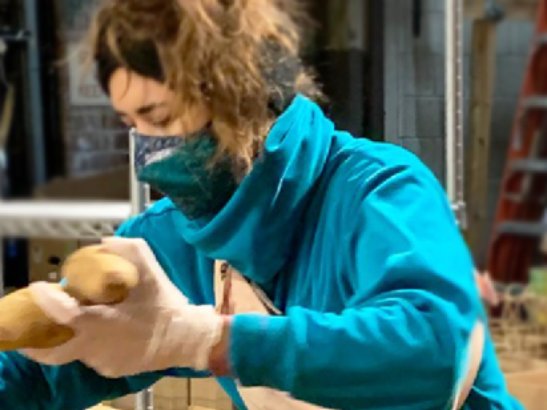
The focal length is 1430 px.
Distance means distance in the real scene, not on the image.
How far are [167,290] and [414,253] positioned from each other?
197mm

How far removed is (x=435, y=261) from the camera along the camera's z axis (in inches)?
43.1

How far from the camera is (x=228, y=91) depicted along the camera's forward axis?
3.75 feet

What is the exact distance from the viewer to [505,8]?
403 cm

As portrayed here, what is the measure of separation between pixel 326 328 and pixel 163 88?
0.25 meters

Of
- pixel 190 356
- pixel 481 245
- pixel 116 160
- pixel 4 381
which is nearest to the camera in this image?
pixel 190 356

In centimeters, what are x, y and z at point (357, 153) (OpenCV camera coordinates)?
(7, -4, 121)

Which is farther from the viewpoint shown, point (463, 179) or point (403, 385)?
point (463, 179)

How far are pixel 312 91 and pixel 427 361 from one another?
0.33 metres

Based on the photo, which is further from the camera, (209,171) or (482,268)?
(482,268)

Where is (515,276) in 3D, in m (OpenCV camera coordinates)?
(0.68, 0.20, 4.11)

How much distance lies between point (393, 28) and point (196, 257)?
13.8 inches

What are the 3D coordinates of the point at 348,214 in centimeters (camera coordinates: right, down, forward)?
(6, 1, 117)

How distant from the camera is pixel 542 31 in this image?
13.8ft

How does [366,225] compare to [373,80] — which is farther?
[373,80]

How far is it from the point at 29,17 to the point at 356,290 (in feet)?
2.02

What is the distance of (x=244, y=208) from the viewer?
3.83ft

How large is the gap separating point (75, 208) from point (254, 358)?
2.76 ft

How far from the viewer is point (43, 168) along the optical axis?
6.92 feet

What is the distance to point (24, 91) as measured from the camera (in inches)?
70.8

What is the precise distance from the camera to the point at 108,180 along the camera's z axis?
1845mm

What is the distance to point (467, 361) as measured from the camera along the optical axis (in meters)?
1.17

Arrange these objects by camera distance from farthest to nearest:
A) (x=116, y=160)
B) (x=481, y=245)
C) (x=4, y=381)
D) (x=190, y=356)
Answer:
(x=481, y=245) > (x=116, y=160) > (x=4, y=381) > (x=190, y=356)
